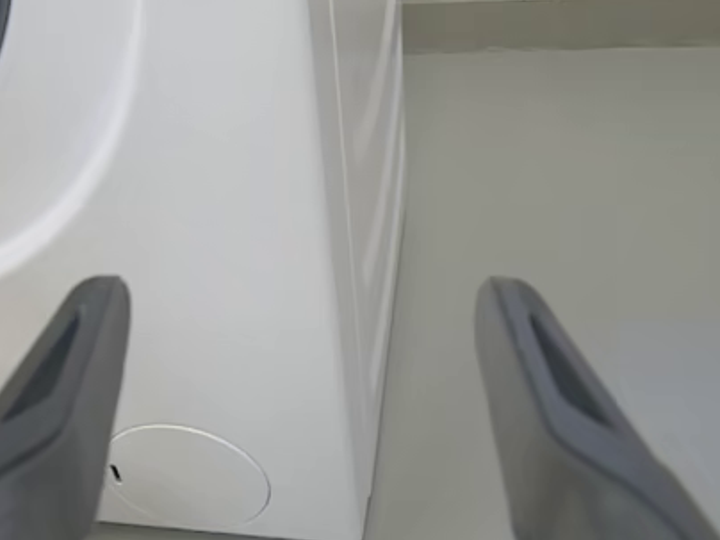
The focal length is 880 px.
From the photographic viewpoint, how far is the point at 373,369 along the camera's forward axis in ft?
1.862

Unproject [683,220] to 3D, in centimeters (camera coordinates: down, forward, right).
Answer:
(-4.6, 80.2, 28.1)

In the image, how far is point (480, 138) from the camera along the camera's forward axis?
92.7 centimetres

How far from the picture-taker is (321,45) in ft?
1.122

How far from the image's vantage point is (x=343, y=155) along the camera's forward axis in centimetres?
39.9

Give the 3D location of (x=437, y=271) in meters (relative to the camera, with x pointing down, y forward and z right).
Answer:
(0.000, 0.763, 0.063)

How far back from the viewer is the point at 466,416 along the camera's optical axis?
0.644 meters

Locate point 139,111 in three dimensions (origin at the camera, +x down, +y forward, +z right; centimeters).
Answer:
(-6.5, 35.2, -9.2)

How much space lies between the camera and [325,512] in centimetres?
52.5

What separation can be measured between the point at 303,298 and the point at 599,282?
0.400 meters

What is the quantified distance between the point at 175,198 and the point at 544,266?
448 millimetres

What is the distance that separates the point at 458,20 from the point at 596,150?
255 millimetres

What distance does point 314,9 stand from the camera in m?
0.326

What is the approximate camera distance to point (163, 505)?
1.781 ft

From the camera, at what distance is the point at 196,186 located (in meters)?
0.374

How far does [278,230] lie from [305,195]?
0.025 metres
